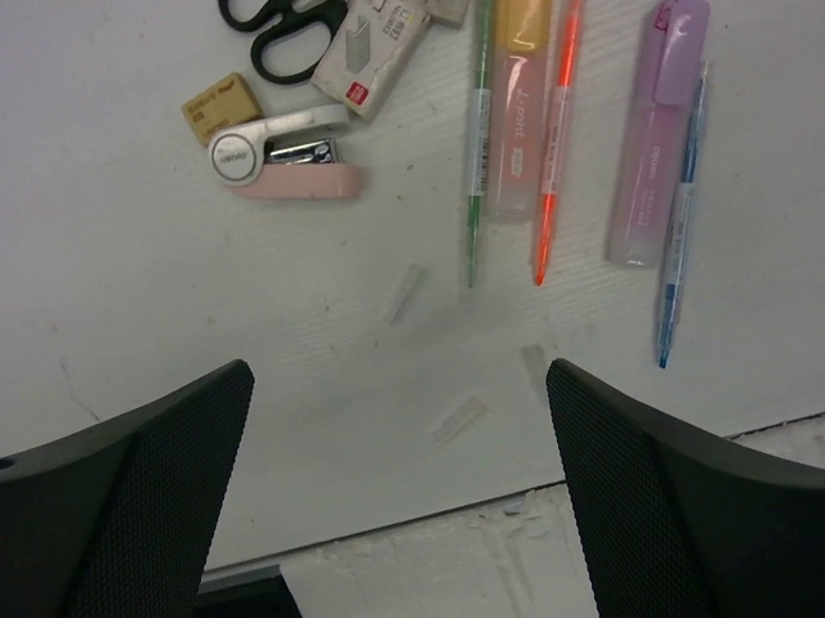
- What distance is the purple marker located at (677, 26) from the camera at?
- 213 mm
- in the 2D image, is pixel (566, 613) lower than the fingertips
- Yes
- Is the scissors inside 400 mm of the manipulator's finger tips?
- Yes
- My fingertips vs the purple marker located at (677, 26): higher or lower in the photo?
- Lower
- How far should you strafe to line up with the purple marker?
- 119 mm to the right
